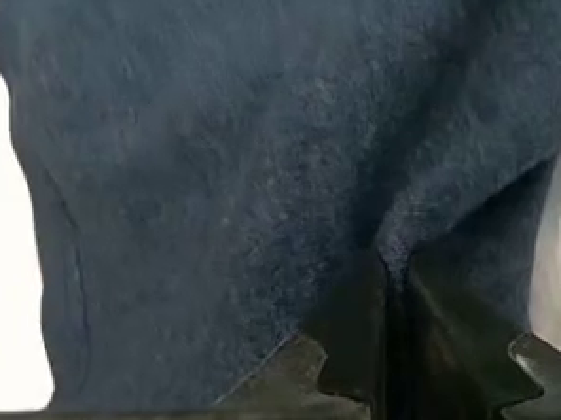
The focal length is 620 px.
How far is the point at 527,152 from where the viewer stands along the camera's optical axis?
0.11 meters

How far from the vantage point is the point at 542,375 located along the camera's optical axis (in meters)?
0.06

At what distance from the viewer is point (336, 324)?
0.254 feet

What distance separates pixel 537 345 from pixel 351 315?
2.3 centimetres

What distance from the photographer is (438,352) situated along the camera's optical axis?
75mm

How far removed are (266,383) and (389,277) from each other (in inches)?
1.53

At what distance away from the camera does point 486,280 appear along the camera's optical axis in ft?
0.37

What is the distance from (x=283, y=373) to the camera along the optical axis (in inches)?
2.59

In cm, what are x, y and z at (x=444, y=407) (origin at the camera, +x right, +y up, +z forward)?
(2.0, -2.4, 7.5)

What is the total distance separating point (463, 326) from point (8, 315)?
0.17 m

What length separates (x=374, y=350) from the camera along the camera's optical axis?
0.07 metres

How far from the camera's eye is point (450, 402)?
0.07m

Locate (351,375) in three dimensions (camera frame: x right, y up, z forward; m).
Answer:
(0.008, -0.017, 0.065)
